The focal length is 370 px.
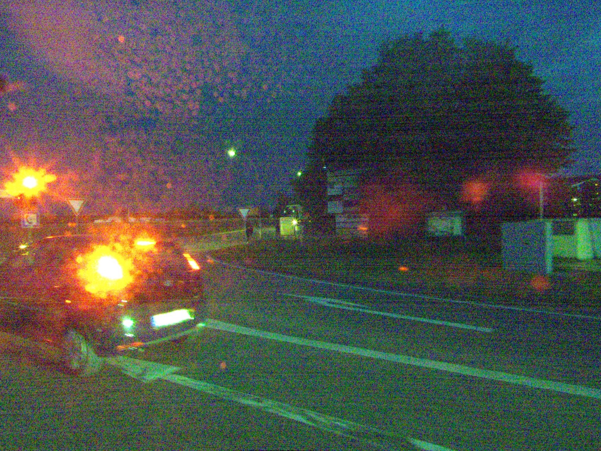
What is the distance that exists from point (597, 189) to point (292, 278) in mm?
27742

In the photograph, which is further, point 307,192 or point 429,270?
point 307,192

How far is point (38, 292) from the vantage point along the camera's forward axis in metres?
4.09

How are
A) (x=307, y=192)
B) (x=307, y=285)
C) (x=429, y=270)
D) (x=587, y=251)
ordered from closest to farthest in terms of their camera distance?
(x=307, y=285) < (x=429, y=270) < (x=587, y=251) < (x=307, y=192)

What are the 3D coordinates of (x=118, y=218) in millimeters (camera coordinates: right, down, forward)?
(-21377, -774, 41992)

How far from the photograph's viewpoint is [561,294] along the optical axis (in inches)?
328

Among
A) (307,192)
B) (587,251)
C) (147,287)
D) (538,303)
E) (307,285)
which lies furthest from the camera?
(307,192)

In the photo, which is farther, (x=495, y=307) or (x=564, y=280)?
(x=564, y=280)

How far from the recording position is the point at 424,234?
887 inches

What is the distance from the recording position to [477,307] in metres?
7.74

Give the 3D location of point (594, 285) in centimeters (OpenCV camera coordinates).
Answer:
(736, 145, 973)

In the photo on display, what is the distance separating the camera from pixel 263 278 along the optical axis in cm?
1196

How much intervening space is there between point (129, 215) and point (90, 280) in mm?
41667

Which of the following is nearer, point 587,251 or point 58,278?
point 58,278

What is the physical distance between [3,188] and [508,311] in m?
23.3

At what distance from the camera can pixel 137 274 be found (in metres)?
3.91

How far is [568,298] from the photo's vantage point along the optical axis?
8.17 meters

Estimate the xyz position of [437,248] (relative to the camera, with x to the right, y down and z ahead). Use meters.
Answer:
(7.46, 1.22, 20.73)

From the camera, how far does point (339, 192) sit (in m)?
27.6

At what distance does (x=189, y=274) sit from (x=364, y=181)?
65.2ft

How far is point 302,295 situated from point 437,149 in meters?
16.3

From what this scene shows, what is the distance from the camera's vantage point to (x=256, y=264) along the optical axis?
51.5 feet

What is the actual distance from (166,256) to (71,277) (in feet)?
3.38
